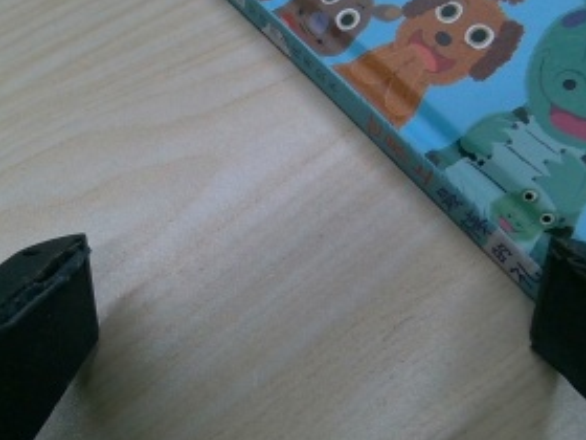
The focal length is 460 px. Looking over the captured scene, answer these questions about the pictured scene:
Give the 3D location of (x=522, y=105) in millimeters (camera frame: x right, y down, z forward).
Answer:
(52, -26, 106)

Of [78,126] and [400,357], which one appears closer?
[400,357]

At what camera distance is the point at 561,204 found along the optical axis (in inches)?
3.74

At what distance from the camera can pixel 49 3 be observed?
0.142 meters

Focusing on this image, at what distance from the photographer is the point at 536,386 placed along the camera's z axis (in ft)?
0.315

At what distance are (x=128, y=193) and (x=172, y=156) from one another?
0.015 meters

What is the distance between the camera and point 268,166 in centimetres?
11.8

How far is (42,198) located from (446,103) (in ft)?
0.336

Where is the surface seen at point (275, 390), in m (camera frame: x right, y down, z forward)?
(-0.004, 0.036, 0.094)

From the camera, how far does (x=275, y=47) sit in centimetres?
13.6

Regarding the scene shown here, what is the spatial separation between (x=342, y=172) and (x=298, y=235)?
0.069 feet

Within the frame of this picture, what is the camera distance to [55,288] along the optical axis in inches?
2.81

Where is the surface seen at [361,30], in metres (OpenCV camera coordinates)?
(0.019, -0.053, 0.130)

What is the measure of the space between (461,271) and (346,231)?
0.028m

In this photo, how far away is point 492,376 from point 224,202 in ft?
0.236

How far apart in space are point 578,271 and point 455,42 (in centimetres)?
6.5

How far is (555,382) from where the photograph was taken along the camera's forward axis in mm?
96

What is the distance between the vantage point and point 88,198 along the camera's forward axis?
0.112 meters

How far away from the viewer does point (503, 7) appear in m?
0.117

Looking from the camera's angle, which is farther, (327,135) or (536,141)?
(327,135)

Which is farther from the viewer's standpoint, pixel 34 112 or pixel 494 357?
pixel 34 112
